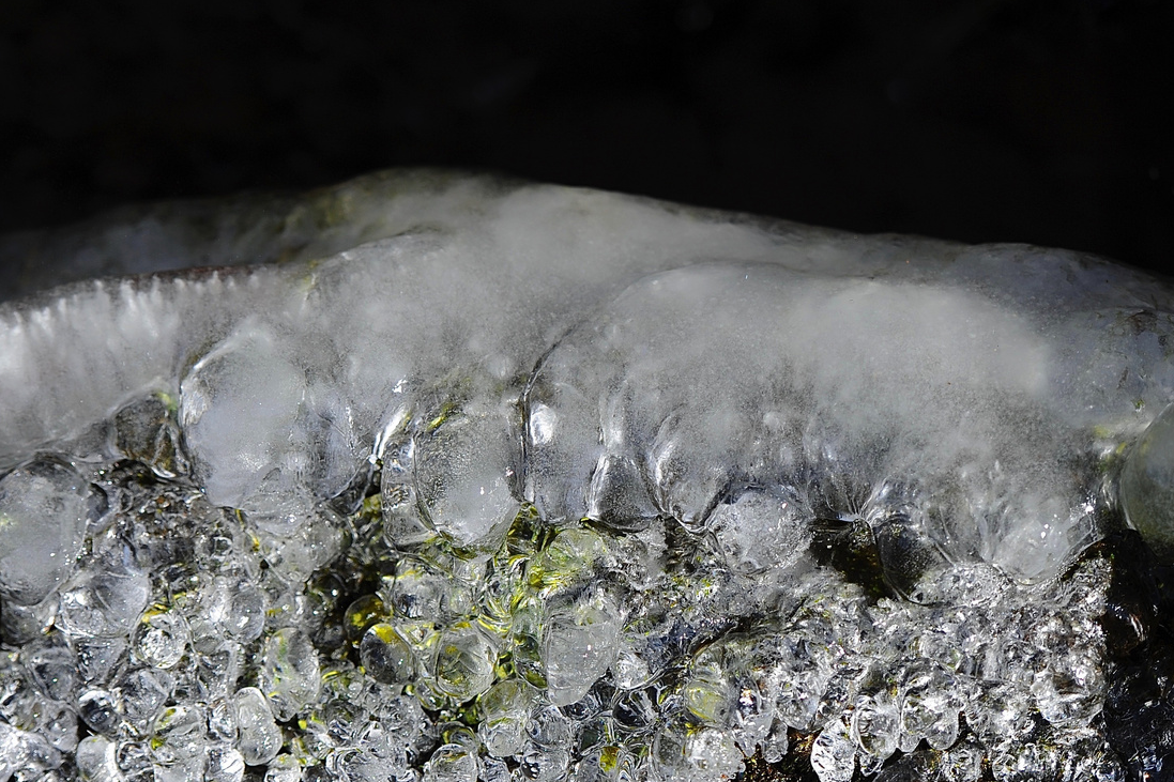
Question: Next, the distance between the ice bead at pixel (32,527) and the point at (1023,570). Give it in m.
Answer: about 0.184 m

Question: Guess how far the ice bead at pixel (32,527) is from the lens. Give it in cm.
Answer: about 29.7 cm

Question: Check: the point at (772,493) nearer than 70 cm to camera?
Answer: yes

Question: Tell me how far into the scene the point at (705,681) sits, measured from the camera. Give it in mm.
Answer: about 296 mm

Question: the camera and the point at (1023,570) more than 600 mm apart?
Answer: no

